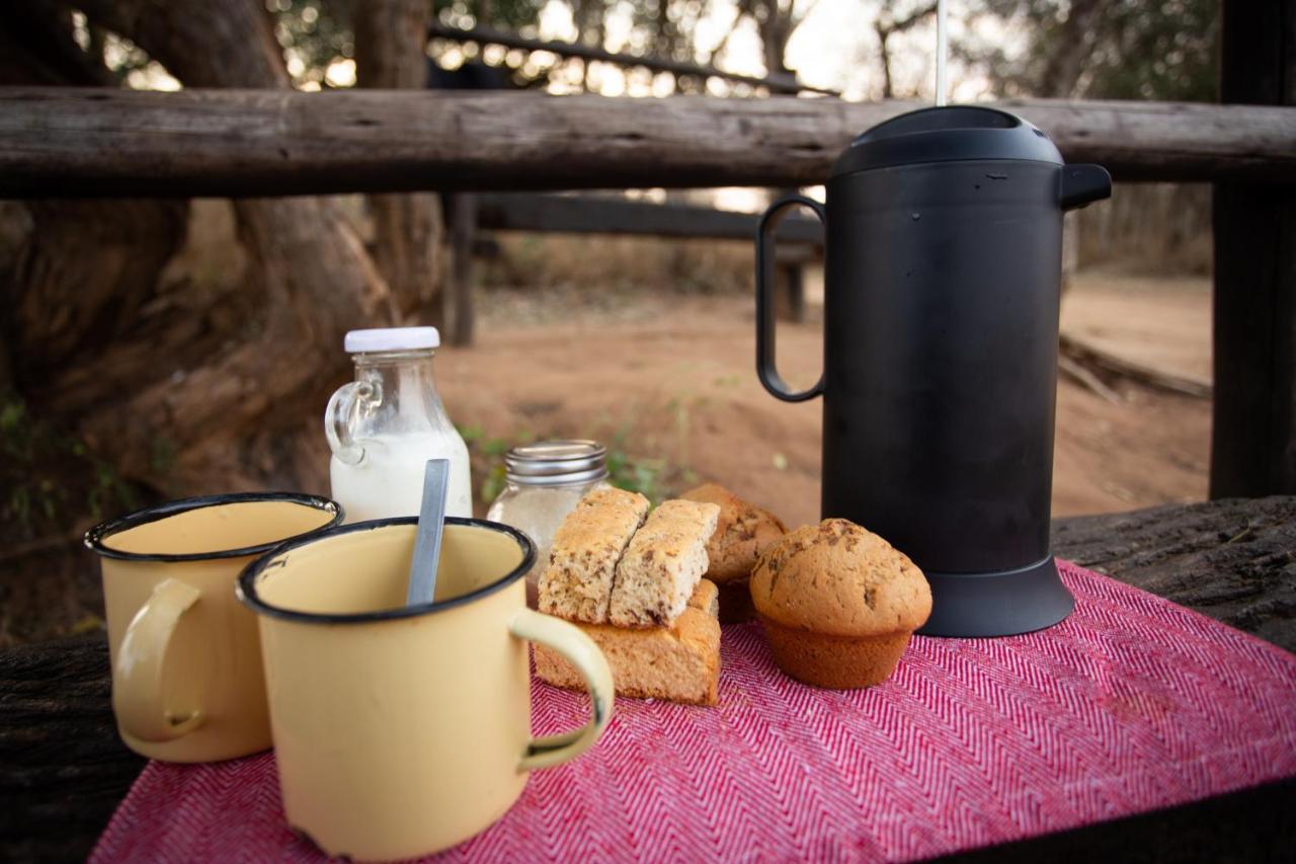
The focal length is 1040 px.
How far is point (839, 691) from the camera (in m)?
0.425
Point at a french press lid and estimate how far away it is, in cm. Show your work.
Pixel: (947, 139)
Opposite edges: (837, 157), (1047, 137)
Span in pixels = sqrt((1047 - 837)^2 + (157 - 137)^2) = 211 px
Physical span: about 9.1 cm
Depth = focal length * physical span / span in pixels = 1040 * 9.1 / 211 = 44.9 cm
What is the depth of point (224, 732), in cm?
36.7
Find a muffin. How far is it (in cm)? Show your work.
Pixel: (838, 605)
Opposite edges: (757, 564), (908, 637)
Span in pixels = sqrt((908 - 757)^2 + (637 - 564)^2) = 168 px
Physical span: about 6.8 cm
Depth = focal length * physical span / span in pixels = 1040 * 6.8 / 168 = 42.1 cm
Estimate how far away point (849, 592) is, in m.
0.408
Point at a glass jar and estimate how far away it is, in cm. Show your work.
Pixel: (392, 428)
Opposite edges: (389, 327), (397, 514)
Span in pixels = sqrt((397 - 389)^2 + (514 - 327)^2) = 187 px
Physical span: about 8.2 cm
Depth = focal length * physical span / span in pixels = 1040 * 8.2 / 187 = 45.6 cm
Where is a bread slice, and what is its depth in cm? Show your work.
Pixel: (653, 655)
Opposite edges: (537, 674), (720, 645)
Span in pixels = sqrt((720 - 537)^2 + (674 - 645)^2) = 185 px
Physical span: about 7.3 cm
Depth = focal length * physical span / span in pixels = 1040 * 7.3 / 185 = 41.0 cm
